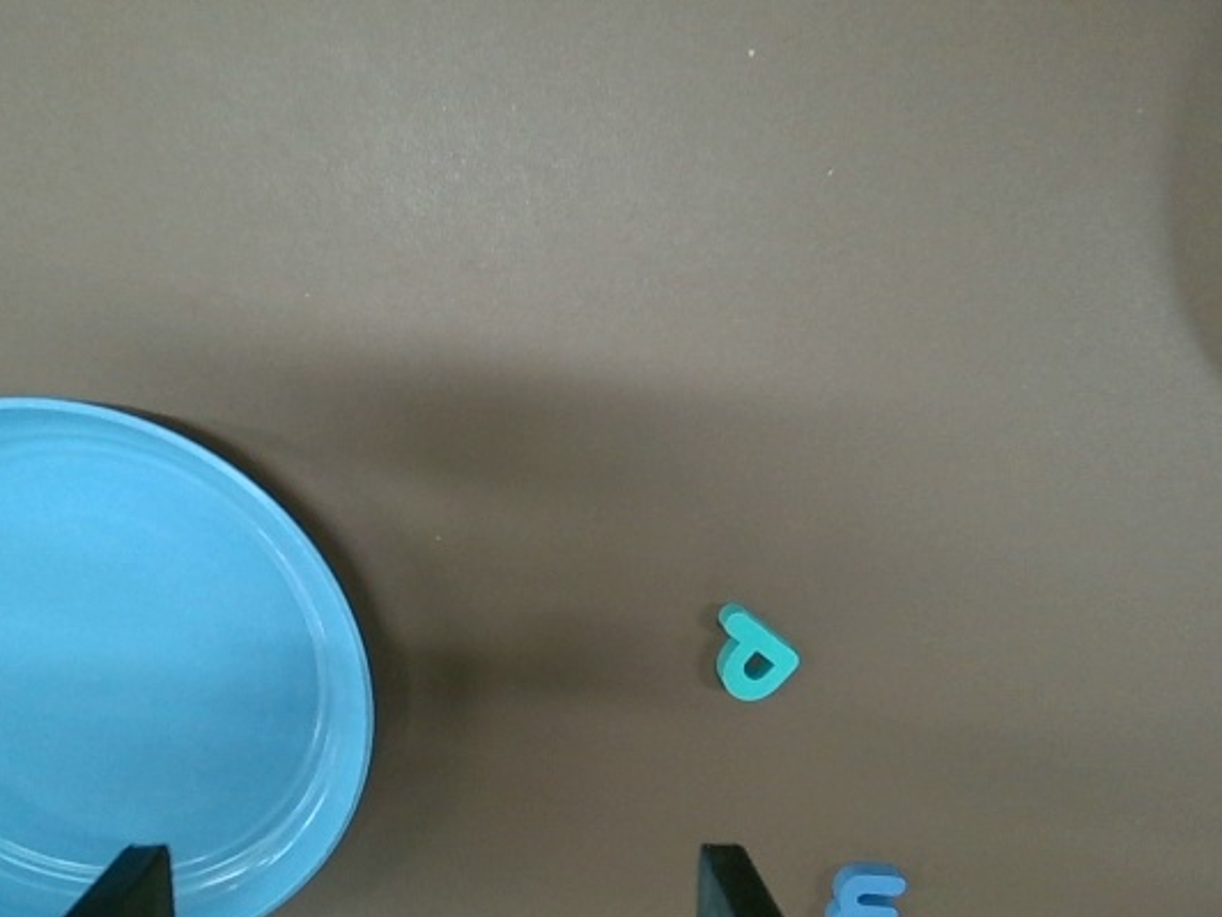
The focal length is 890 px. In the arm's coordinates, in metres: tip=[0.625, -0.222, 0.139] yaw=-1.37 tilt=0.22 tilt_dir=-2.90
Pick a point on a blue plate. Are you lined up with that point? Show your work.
Blue plate: pixel (51, 644)
Going straight down, the gripper lands at: (459, 584)
Gap right in the image ≈ -0.138 m
Gap up in the image ≈ -0.017 m
Image right, in the arm's axes = (cos(yaw), sin(yaw)) = (cos(-1.37), sin(-1.37)) = (0.199, -0.980)
Image up, in the arm's axes = (-sin(yaw), cos(yaw)) = (0.980, 0.199)
Move = gap right × image right + gap up × image up = -0.138 × (0.199, -0.980) + (-0.017) × (0.980, 0.199) = (-0.044, 0.132) m
Target = tip + move = (0.625, -0.222) + (-0.044, 0.132) = (0.581, -0.090) m
Length of the move = √((-0.044)² + 0.132²) = 0.139 m
Lined up (within 0.02 m)? 0.139 ≥ 0.02, so no
